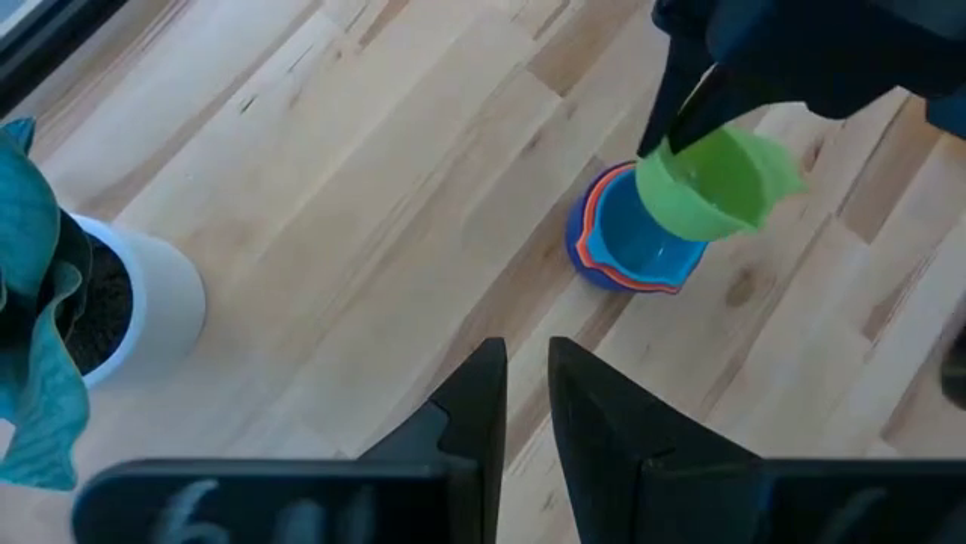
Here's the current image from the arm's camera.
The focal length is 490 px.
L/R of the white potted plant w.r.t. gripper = left
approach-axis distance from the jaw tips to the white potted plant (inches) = 6
